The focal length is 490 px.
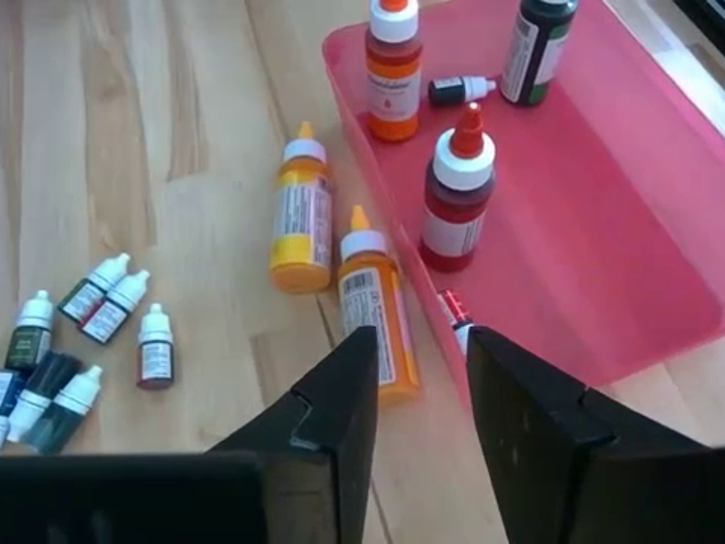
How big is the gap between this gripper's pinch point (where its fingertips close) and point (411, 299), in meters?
0.19

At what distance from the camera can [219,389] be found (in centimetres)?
27.7

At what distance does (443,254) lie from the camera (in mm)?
282

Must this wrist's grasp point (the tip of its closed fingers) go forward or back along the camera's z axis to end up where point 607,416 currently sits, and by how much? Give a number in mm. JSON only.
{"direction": "back", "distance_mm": 44}

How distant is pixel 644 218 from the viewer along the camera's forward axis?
309mm

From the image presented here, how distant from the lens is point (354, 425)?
68 mm

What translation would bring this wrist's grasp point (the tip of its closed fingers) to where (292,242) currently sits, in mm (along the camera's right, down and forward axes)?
(-55, -35, 169)

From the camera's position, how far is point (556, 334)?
0.28 meters

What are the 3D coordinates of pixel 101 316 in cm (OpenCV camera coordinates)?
(-14.6, 2.5, 28.3)

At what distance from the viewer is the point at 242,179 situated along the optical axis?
0.34 meters

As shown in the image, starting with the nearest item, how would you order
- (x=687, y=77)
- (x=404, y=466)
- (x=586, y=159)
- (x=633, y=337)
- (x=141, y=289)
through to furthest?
(x=404, y=466), (x=633, y=337), (x=141, y=289), (x=586, y=159), (x=687, y=77)

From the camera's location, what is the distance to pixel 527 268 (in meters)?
0.30

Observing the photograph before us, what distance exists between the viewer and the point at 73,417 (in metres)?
0.26

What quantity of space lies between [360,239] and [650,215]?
0.19m

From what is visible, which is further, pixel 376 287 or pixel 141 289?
pixel 141 289

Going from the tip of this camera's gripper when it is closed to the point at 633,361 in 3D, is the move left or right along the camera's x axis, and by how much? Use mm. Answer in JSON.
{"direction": "right", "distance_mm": 137}

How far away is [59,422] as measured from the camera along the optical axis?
0.849ft

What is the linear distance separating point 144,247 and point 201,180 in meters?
0.06

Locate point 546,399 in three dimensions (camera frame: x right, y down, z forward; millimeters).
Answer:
(27, 18, 70)

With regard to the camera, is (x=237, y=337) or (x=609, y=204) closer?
(x=237, y=337)

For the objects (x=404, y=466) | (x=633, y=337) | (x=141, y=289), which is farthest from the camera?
(x=141, y=289)

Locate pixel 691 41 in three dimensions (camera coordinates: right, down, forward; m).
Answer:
(0.266, -0.187, 0.382)

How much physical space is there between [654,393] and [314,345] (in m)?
0.19

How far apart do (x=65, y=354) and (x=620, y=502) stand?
294 millimetres

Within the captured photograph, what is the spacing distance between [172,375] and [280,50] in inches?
10.58

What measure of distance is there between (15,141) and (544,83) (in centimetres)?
38.5

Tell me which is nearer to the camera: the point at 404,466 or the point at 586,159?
the point at 404,466
